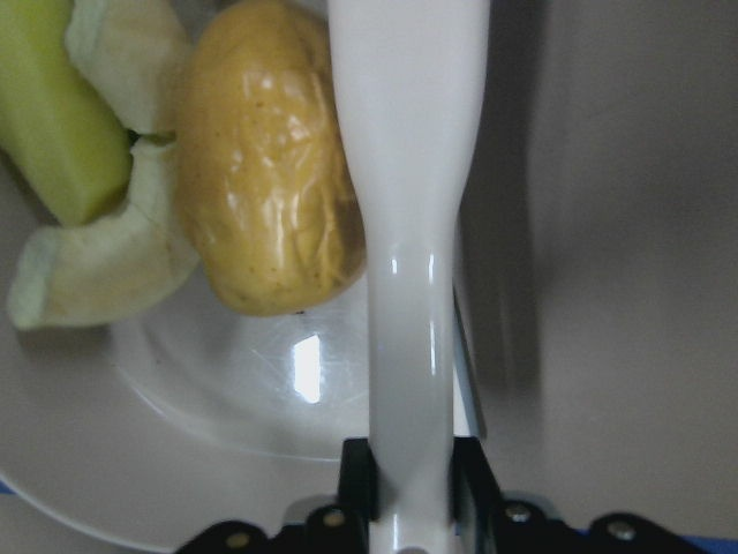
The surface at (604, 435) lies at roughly 21.2 centimetres from the camera.
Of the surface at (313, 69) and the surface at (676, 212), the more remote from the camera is the surface at (676, 212).
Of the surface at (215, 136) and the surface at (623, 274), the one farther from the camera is the surface at (623, 274).
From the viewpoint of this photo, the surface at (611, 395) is 20.6 centimetres away.
